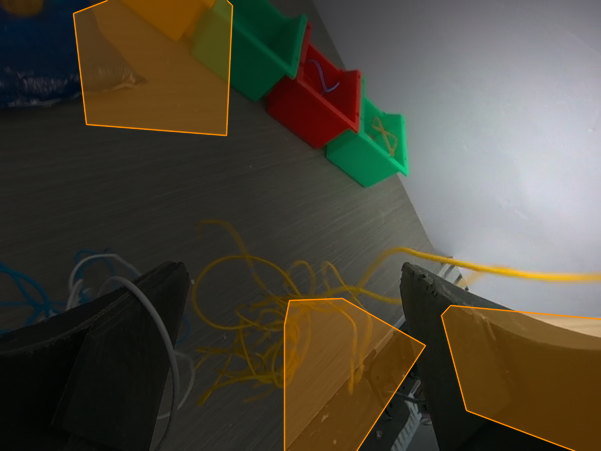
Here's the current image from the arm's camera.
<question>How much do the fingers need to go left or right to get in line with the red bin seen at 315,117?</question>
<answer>right 0.025 m</answer>
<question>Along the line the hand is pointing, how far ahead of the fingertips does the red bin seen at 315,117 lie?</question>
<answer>0.364 m</answer>
